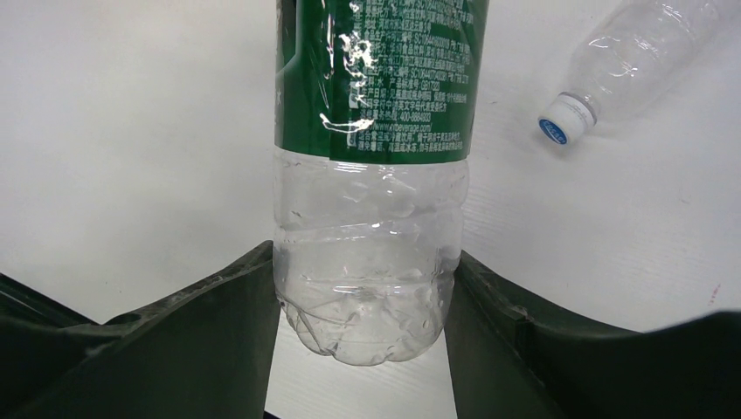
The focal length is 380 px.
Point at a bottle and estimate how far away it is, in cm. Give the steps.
Location: (631, 58)
Opposite edges: (601, 25), (666, 90)
Span in the image = √((666 - 601)² + (90 - 25)²) = 92 px
True span ≈ 6.4 cm
Depth = focal length × true span / span in the image = 380 × 6.4 / 92 = 26.4 cm
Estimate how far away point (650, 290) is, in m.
0.268
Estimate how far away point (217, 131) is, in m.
0.353
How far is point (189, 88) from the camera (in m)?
0.365
